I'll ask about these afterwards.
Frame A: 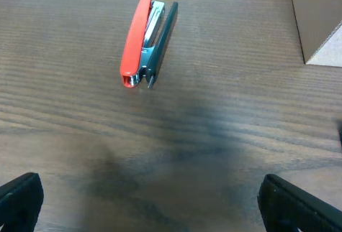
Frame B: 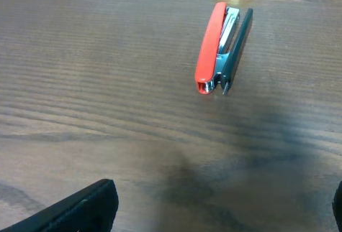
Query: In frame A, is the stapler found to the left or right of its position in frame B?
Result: left
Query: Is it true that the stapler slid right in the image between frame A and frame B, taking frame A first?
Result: yes
